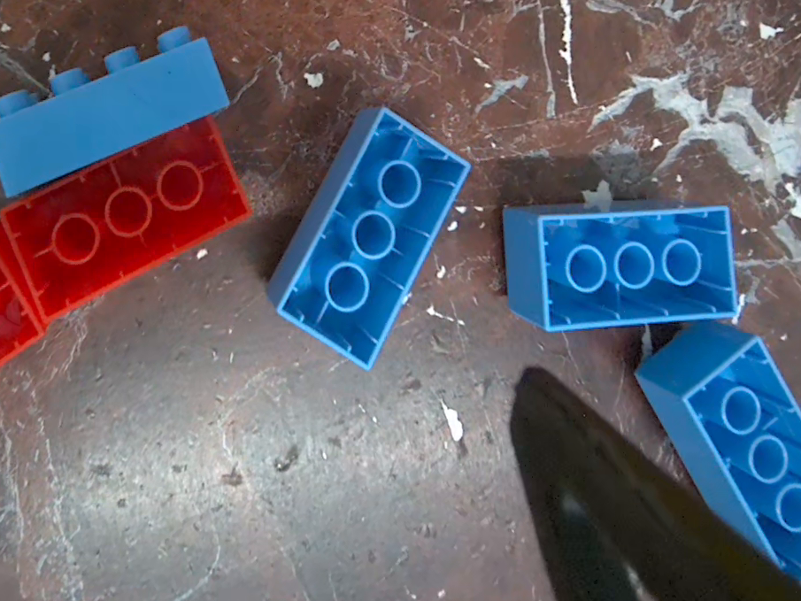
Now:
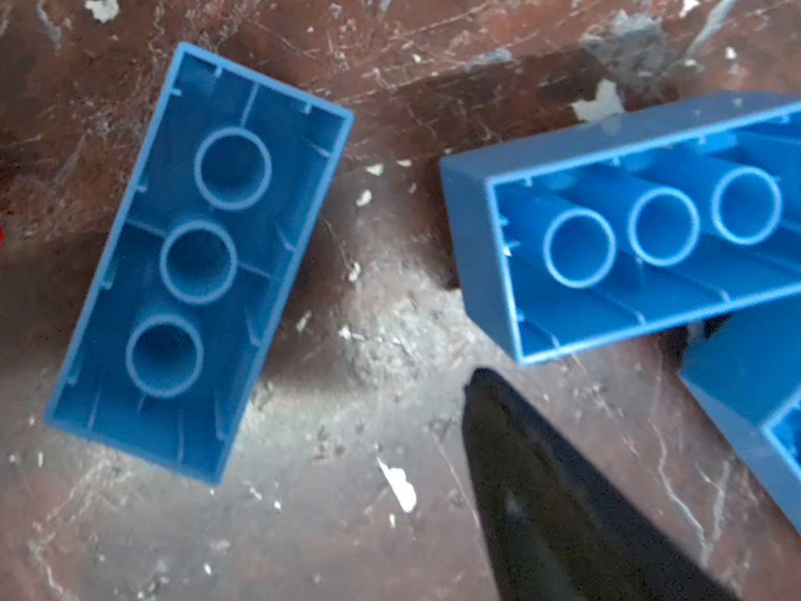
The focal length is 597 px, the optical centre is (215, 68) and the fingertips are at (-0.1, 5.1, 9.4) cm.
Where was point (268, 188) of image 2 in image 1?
[417, 199]
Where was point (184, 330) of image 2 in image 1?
[360, 273]
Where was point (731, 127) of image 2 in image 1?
[675, 213]
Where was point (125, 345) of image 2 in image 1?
[326, 275]
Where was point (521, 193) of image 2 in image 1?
[556, 229]
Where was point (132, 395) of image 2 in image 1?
[321, 309]
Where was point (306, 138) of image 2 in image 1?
[439, 175]
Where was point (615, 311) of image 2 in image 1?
[603, 311]
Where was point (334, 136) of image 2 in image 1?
[458, 176]
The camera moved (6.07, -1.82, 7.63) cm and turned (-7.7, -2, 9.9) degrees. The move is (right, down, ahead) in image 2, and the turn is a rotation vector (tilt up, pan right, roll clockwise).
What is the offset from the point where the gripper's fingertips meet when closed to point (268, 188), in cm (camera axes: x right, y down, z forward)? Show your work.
In image 1: (417, 199)
Lens distortion: small
With the camera's turn undone = (417, 199) rotated by (7.7, 2, -9.9) degrees = (450, 80)
Disparity in x = 450 − 268 = 182 px
Pixels from centre = 450 − 215 = 235 px
Depth = (focal length × move right − pixels from centre × move ahead) ÷ disparity = (597 × 6.07 − 235 × 7.63) ÷ 182 = (3623.79 − 1793.05) ÷ 182 = 1830.74 ÷ 182 = 10.1 cm
Right of the camera = (x − centre x) × depth ÷ focal length = (268 − 215) × 10.1 ÷ 597 = 0.9 cm
Down from the camera = (y − centre y) × depth ÷ focal length = (188 − 68) × 10.1 ÷ 597 = 2.0 cm
From the fingertips = (right, down, depth) − fingertips = (0.9, 2.0, 10.1) − (-0.1, 5.1, 9.4) = (1.0, -3.1, 0.7) cm
Between the fingers? no
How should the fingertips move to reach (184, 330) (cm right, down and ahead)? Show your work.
In image 1: (360, 273)
Lens distortion: small
With the camera's turn undone = (360, 273) rotated by (7.7, 2, -9.9) degrees = (403, 160)
Disparity in x = 403 − 184 = 219 px
Pixels from centre = 403 − 215 = 188 px
Depth = (focal length × move right − pixels from centre × move ahead) ÷ disparity = (597 × 6.07 − 188 × 7.63) ÷ 219 = (3623.79 − 1434.44) ÷ 219 = 2189.35 ÷ 219 = 10.0 cm
Right of the camera ≈ -0.5 cm
Down from the camera ≈ 4.1 cm
From the fingertips = (right, down, depth) − fingertips = (-0.5, 4.1, 10.0) − (-0.1, 5.1, 9.4) = (-0.4, -1.0, 0.6) cm
Between the fingers? maybe
